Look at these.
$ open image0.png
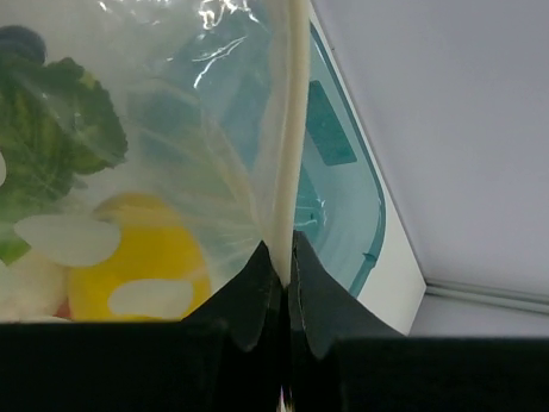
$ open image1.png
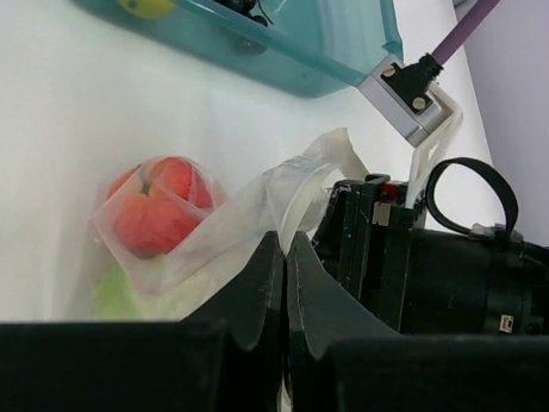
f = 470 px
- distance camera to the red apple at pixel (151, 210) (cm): 28.2
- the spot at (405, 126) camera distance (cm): 19.9
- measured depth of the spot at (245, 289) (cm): 9.7
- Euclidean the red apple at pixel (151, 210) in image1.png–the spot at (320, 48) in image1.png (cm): 33.0
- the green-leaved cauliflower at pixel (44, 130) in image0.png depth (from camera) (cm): 28.0
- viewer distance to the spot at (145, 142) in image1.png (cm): 35.0
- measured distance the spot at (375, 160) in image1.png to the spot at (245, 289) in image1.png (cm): 45.5
